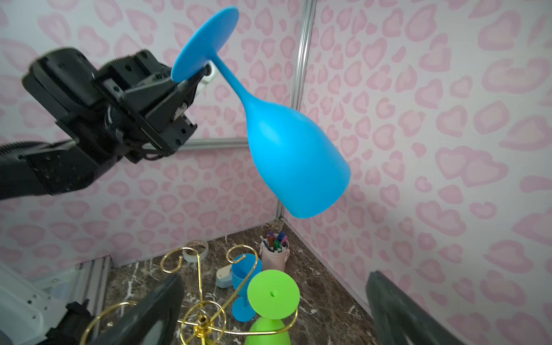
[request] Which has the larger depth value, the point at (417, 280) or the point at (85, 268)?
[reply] The point at (85, 268).
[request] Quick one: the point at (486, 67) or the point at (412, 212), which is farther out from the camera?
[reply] The point at (412, 212).
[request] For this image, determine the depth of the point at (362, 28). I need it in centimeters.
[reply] 59.1 centimeters.
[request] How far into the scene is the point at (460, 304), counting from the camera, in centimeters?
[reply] 45.8 centimeters.
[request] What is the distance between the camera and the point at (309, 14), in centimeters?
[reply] 71.9 centimeters.
